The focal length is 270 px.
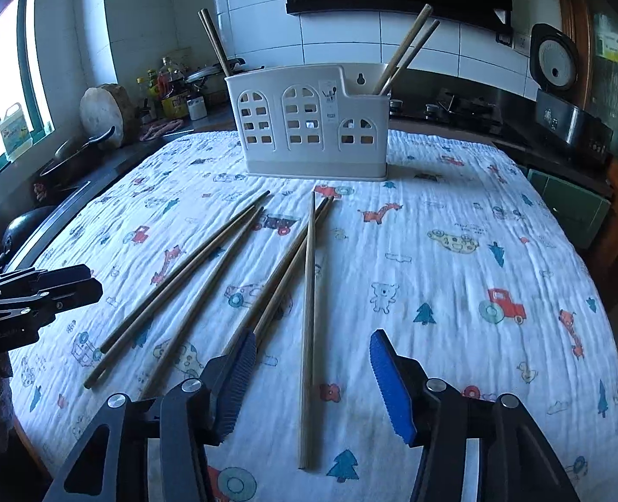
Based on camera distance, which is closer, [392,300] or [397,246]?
[392,300]

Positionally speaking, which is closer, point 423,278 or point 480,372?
point 480,372

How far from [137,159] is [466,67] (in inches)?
50.39

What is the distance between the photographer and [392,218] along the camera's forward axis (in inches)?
9.70

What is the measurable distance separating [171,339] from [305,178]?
0.796 feet

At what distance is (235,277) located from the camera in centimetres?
20.7

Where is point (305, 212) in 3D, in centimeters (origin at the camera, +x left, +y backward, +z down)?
(0.4, -26.5, -3.9)

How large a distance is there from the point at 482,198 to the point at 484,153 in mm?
201

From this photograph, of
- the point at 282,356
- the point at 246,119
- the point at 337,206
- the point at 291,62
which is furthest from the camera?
the point at 291,62

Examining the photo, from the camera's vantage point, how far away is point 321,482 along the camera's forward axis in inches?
3.75

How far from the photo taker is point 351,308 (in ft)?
0.580

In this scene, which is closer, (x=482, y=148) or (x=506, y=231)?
(x=506, y=231)

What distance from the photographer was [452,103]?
65.7 centimetres

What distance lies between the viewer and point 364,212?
25.6cm

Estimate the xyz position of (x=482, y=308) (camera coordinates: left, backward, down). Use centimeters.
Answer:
(-12.8, -16.3, 4.0)

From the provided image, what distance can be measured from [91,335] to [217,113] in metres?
0.902

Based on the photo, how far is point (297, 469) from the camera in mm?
102

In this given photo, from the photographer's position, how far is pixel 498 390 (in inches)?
4.58

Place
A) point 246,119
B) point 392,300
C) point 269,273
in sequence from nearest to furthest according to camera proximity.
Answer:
point 392,300 < point 269,273 < point 246,119

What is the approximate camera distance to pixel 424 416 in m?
0.061

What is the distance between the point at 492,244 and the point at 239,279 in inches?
9.22

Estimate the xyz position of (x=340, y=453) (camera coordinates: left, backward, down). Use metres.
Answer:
(-0.016, -0.107, 0.104)

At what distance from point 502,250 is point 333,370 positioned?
0.194 meters
